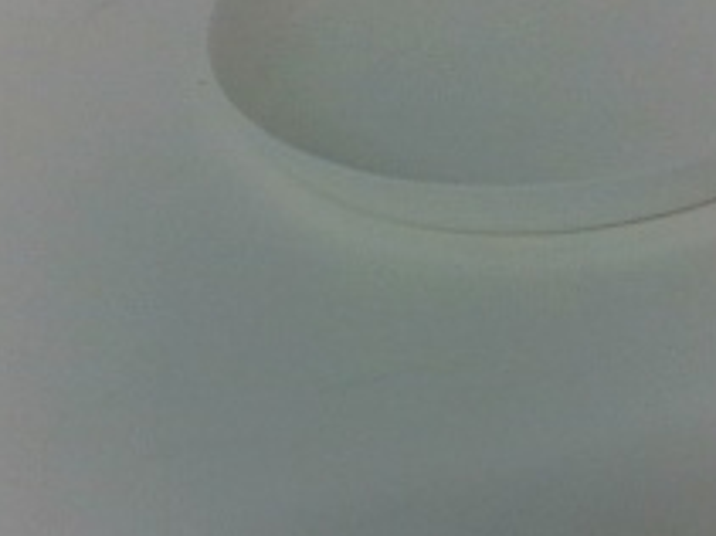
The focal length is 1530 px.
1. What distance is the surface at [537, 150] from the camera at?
around 370 millimeters
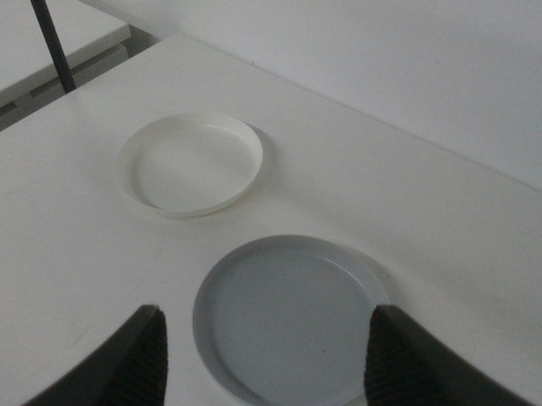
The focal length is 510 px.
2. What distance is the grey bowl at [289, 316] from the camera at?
around 494 millimeters
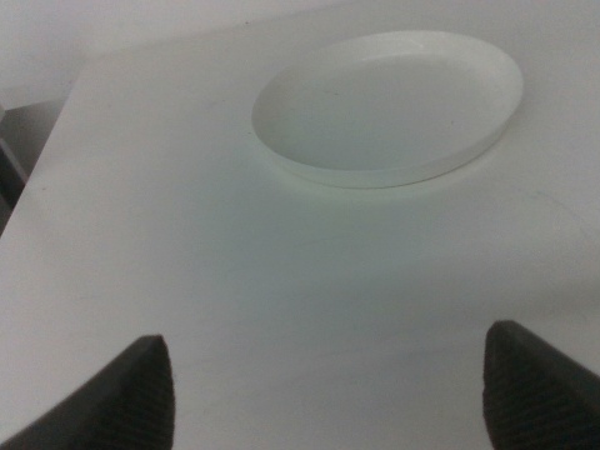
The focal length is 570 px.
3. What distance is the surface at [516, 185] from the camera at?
around 325 millimeters
